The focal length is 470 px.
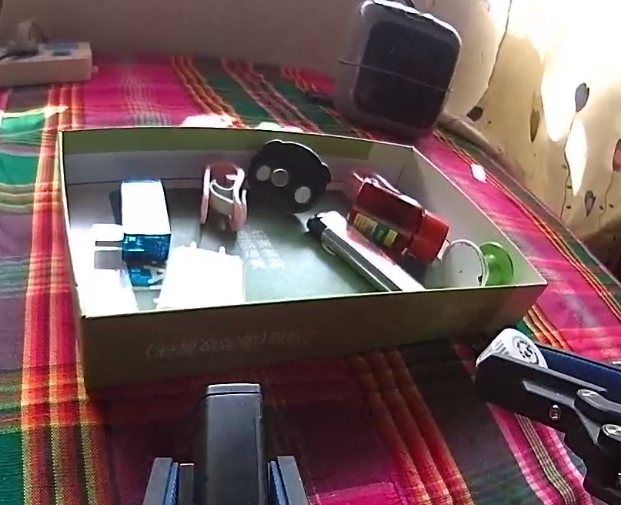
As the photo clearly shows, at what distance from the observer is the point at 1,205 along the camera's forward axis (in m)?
0.211

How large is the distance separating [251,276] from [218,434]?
4.70 inches

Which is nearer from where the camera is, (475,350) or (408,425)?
(408,425)

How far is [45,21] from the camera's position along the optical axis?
17.47 inches

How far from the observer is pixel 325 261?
248 millimetres

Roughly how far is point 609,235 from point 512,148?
199 millimetres

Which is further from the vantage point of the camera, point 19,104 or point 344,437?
point 19,104

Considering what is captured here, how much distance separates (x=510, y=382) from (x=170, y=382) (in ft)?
0.408

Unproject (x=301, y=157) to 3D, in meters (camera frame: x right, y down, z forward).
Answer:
(-0.004, -0.056, 0.274)

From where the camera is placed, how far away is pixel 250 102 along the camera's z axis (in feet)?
1.449

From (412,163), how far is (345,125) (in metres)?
0.140

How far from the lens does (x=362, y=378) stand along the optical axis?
19.2 cm

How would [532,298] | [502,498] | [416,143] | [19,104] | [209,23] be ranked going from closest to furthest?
[502,498] → [532,298] → [19,104] → [416,143] → [209,23]

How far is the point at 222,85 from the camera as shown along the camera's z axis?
466 mm

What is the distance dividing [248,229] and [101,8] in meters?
0.405

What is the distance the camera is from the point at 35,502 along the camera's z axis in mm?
108

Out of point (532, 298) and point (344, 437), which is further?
point (532, 298)

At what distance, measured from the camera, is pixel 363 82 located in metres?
0.442

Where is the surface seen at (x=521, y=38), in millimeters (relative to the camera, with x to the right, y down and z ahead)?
(321, -326, 607)

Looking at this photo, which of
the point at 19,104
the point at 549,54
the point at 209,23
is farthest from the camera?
the point at 549,54

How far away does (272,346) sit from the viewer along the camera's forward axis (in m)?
0.171

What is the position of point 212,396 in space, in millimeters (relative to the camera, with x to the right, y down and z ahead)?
(-24, 36, 113)

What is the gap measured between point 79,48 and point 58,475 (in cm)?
42.8
